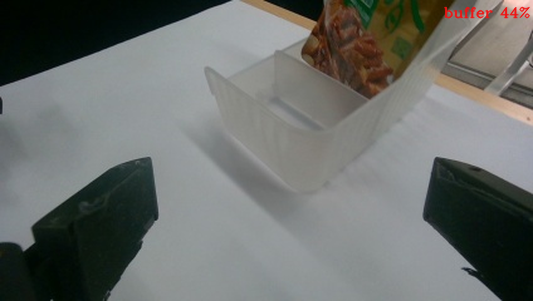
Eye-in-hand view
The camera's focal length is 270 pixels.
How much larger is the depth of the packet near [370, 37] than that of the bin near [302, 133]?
5.4 centimeters
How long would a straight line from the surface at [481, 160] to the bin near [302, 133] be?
20.8 centimeters
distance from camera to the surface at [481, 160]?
26.3 centimeters
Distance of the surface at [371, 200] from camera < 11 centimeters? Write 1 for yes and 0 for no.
0
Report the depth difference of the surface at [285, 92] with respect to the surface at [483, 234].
25.0 centimeters
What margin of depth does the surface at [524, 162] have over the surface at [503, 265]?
19.7 centimeters
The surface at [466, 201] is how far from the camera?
7.1 centimeters
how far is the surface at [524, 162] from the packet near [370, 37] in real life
19.5 centimeters
